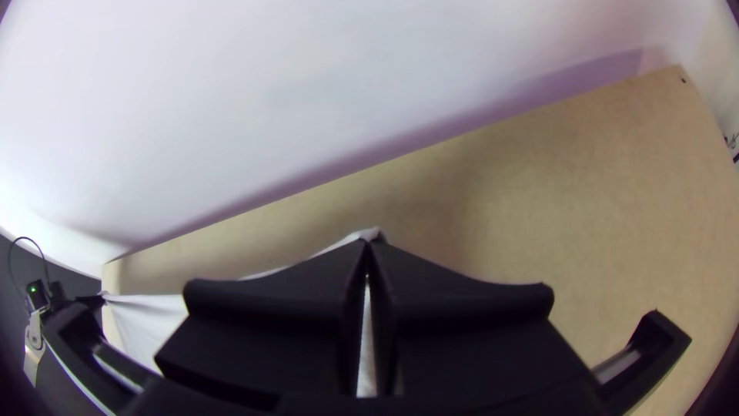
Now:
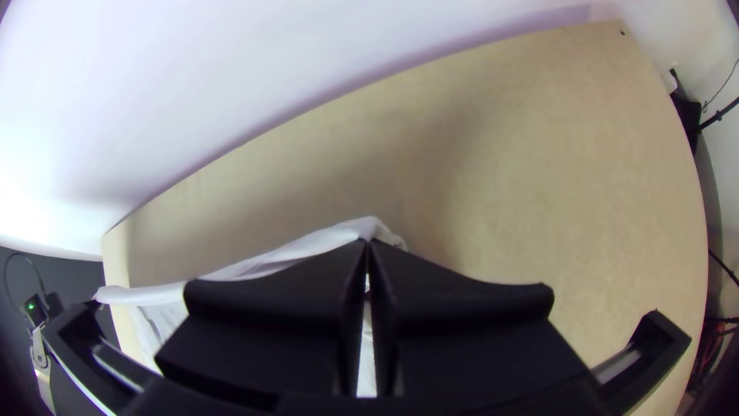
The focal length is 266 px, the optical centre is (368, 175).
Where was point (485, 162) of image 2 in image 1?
[540, 275]
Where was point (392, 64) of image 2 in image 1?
[422, 130]
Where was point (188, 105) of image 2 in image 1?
[173, 162]
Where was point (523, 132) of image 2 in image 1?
[591, 230]
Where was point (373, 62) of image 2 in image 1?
[398, 127]
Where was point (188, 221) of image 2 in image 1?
[176, 286]
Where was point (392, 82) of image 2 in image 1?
[421, 157]
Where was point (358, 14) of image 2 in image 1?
[378, 61]
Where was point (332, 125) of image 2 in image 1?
[341, 210]
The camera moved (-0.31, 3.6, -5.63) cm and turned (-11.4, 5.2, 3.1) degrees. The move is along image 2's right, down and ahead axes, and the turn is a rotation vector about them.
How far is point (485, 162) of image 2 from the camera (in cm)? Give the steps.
In image 1: (540, 275)
Lens distortion: too large to triangulate
Estimated depth ≈ 19.0 cm
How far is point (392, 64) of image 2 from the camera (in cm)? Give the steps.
In image 1: (422, 130)
Lens distortion: too large to triangulate
Estimated depth ≈ 25.1 cm
